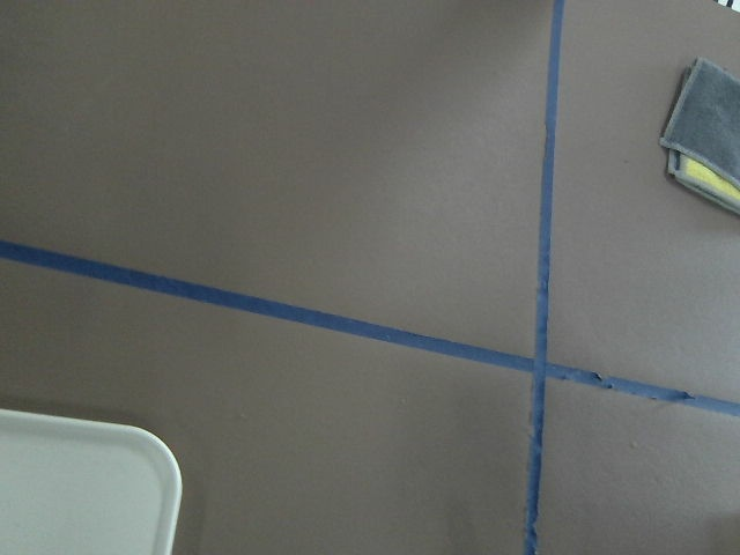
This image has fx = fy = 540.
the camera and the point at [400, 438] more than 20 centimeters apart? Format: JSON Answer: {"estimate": true}
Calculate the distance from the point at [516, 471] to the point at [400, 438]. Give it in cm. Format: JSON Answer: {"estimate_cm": 8.4}
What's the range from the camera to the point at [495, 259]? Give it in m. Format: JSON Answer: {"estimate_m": 0.394}
